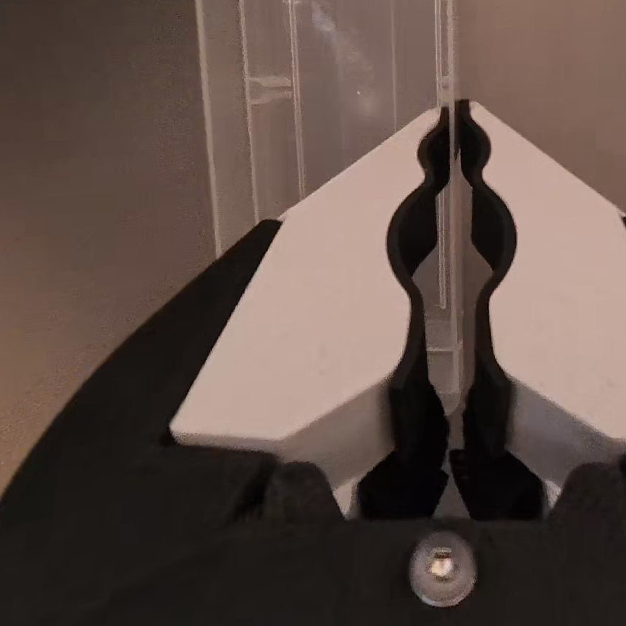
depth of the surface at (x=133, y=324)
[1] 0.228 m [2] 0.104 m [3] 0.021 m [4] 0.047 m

[1]

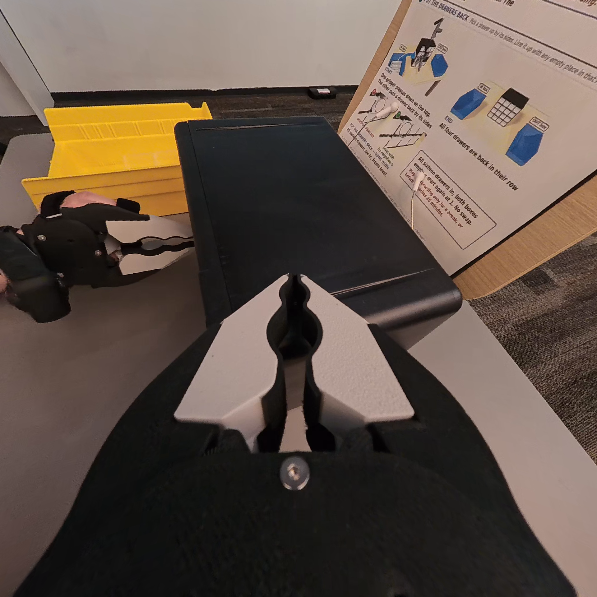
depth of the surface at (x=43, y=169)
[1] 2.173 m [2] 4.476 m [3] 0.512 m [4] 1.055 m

[3]

